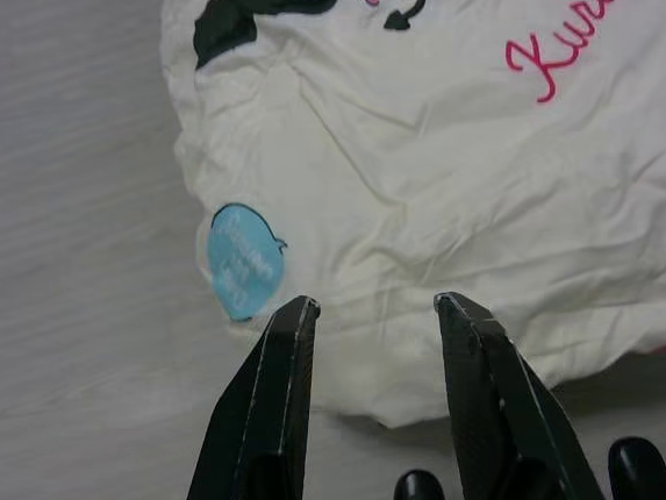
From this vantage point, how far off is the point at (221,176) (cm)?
36.1 centimetres

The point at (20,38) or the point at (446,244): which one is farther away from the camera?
the point at (20,38)

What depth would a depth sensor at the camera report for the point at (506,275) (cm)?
29.5 centimetres

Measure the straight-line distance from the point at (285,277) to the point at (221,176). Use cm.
9.7 centimetres

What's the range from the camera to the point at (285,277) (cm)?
32.4 centimetres

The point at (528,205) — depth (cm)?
29.0 centimetres

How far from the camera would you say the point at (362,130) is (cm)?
31.7 centimetres

